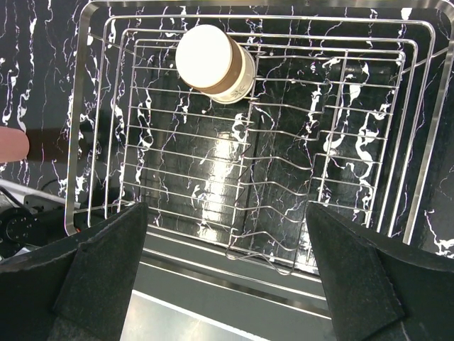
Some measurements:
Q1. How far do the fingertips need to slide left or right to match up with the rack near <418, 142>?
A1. Right: 0.236 m.

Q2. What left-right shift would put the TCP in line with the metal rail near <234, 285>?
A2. Right: 0.009 m.

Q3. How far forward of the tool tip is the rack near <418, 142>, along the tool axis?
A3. 0.166 m.

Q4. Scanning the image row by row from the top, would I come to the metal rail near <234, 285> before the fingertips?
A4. No.

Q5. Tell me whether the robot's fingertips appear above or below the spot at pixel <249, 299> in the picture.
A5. Above.

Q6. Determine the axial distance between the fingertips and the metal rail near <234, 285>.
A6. 0.062 m.

